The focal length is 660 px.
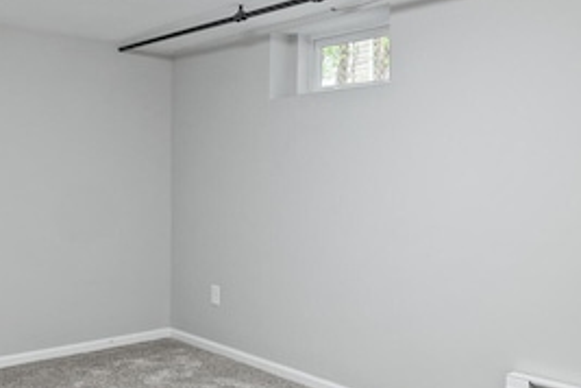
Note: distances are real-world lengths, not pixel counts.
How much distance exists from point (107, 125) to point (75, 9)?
43.8 inches

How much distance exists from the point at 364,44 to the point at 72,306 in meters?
2.67

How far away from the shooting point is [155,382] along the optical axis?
156 inches

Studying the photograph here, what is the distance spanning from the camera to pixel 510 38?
9.82ft

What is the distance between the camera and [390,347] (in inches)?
138

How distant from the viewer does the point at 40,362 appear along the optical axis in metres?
4.33

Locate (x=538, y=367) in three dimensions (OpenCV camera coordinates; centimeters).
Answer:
(108, 76, 291)

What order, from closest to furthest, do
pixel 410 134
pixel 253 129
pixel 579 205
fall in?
pixel 579 205 < pixel 410 134 < pixel 253 129

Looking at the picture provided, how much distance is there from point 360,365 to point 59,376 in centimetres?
187

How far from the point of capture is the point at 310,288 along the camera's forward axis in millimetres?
3986

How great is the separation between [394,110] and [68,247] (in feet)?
8.20

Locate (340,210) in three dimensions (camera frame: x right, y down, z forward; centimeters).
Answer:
(28, 9, 380)

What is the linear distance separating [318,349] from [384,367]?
0.50 meters

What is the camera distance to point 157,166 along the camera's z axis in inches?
197

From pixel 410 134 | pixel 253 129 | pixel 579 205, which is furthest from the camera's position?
pixel 253 129

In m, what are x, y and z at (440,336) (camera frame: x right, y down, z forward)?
(0.74, 0.70, 3.28)

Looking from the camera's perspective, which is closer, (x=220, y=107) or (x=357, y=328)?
(x=357, y=328)

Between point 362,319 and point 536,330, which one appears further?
point 362,319

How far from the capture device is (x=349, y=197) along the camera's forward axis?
3.74m

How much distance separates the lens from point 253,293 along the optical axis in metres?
4.37

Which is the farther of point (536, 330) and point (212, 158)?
point (212, 158)

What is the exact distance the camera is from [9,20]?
408 cm

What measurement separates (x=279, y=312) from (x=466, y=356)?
53.8 inches
